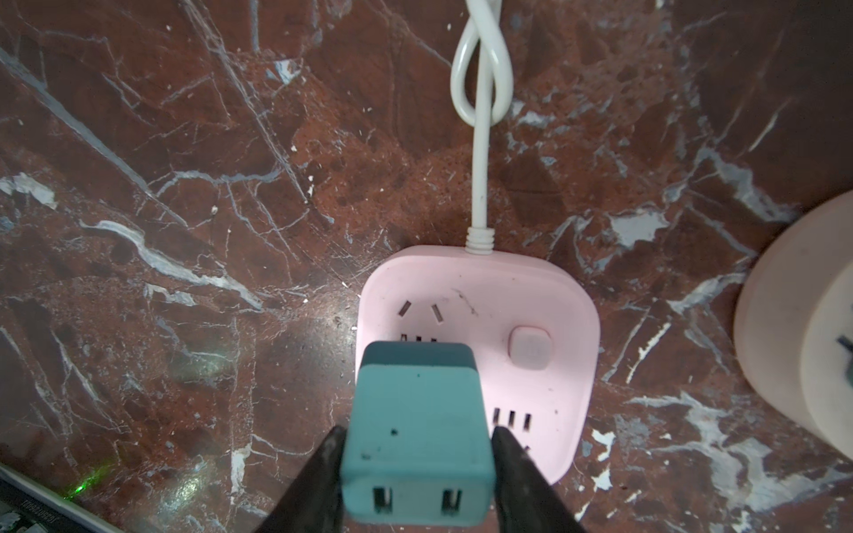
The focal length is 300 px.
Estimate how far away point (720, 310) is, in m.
0.131
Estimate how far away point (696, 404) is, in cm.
14.2
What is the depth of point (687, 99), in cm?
11.8
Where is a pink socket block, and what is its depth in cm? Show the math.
Pixel: (440, 295)
Edge pixels: (373, 272), (590, 395)
Size in the image = √((590 - 373)² + (395 - 272)²) = 249 px
Physical size ≈ 9.9 cm
Depth = focal length × physical size / size in the image = 300 × 9.9 / 249 = 11.9 cm
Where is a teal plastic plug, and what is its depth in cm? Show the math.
Pixel: (419, 461)
Edge pixels: (348, 431), (489, 435)
Size in the image = √((489 - 348)² + (435 - 431)²) = 141 px
Physical size ≈ 3.9 cm
Depth = focal length × physical size / size in the image = 300 × 3.9 / 141 = 8.3 cm
